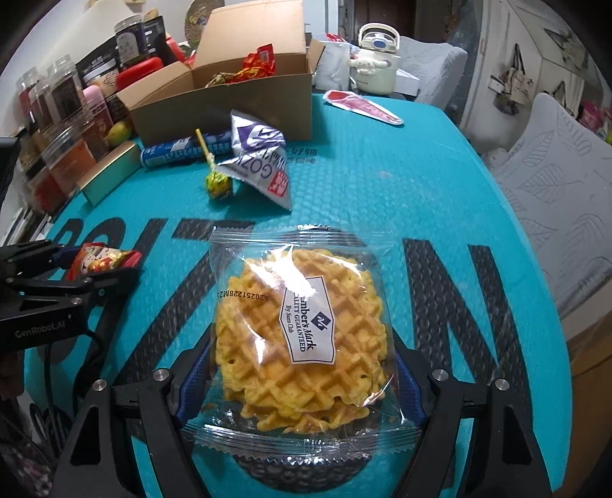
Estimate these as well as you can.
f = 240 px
Input: Depth estimate for the red flat packet @ (x=363, y=107), please. Roughly is fine.
Output: 31 centimetres
Input: Depth estimate for point (x=105, y=310), please. Roughly is fine.
Output: 13 centimetres
Input: Depth estimate for point (x=124, y=242), please. Roughly is fine.
Output: 17 centimetres
Input: Depth estimate for point (x=471, y=384), please. Roughly is fine.
Output: 6 centimetres
Input: Depth estimate for point (x=228, y=386), please. Roughly is fine.
Output: 8 centimetres
Input: Depth estimate for point (x=239, y=419), please. Roughly is fine.
Output: 8 centimetres
Input: quick check: point (x=440, y=383) or point (x=317, y=212) closer to cam?
Output: point (x=440, y=383)
